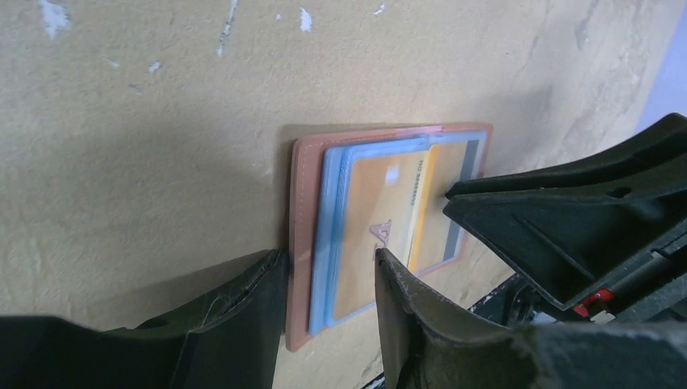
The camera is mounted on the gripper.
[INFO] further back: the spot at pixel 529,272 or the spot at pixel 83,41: spot at pixel 529,272
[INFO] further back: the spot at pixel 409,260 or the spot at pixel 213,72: spot at pixel 409,260
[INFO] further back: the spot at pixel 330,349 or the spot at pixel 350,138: spot at pixel 330,349
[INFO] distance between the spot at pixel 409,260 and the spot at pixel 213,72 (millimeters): 155
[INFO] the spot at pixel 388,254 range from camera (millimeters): 134
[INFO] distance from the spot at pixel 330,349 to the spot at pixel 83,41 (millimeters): 183
